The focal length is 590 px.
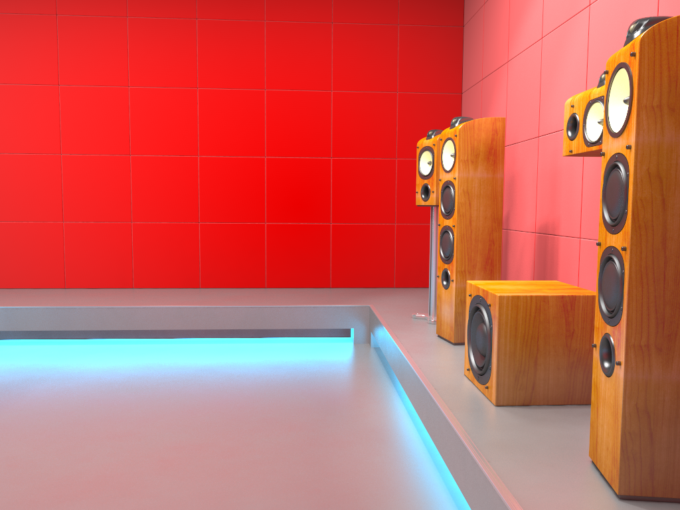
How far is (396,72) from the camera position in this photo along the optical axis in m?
4.46

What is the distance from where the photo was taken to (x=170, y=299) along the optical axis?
13.0ft

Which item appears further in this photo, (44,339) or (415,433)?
(44,339)

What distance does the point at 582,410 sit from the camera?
6.09 ft

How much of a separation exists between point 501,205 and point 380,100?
2.05m

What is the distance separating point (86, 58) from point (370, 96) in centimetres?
211

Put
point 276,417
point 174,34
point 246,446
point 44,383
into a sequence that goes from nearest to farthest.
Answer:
point 246,446 → point 276,417 → point 44,383 → point 174,34

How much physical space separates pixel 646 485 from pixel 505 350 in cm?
64

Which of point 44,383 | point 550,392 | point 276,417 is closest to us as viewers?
point 550,392

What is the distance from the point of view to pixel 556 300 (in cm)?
187

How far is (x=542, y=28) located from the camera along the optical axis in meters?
3.01

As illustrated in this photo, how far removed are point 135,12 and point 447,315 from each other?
128 inches

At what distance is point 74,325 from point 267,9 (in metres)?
2.61

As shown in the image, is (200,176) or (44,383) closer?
(44,383)

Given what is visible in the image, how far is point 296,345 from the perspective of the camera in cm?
374

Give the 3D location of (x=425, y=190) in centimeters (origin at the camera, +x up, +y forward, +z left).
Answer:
(36, 327, -48)

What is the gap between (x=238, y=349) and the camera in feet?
11.9

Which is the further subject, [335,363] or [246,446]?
[335,363]

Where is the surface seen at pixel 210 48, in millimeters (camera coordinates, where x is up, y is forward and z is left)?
(1531, 4359, 961)

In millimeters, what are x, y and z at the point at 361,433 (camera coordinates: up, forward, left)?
(-697, 2303, -84)

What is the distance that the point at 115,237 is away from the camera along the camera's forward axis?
4.42 metres

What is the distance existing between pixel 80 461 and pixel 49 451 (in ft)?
0.53

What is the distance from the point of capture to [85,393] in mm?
2763
